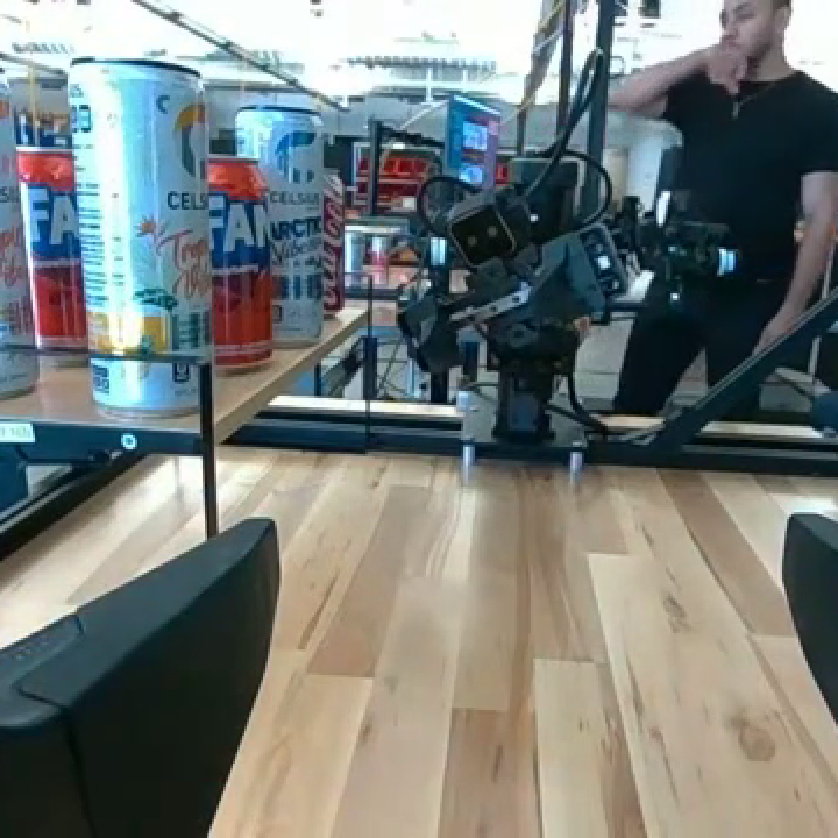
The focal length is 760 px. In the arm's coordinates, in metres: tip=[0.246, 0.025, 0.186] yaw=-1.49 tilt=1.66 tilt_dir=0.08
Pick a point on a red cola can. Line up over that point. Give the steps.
Red cola can: at (233, 178)
Going straight down, the gripper lands: below the image
Offset right in the image ≈ -0.142 m
Offset up in the image ≈ 0.339 m
Image right, in the arm's axes = (cos(yaw), sin(yaw)) = (cos(-1.49), sin(-1.49)) = (0.081, -0.997)
Image up, in the arm's axes = (-sin(yaw), cos(yaw)) = (0.997, 0.081)
Move = offset right × image right + offset up × image up = -0.142 × (0.081, -0.997) + 0.339 × (0.997, 0.081) = (0.326, 0.169) m
Goal = tip + move = (0.246, 0.025) + (0.326, 0.169) = (0.572, 0.194) m
Length of the move = √(0.326² + 0.169²) = 0.367 m
Lined up already (within 0.02 m)? 0.367 ≥ 0.02, so no
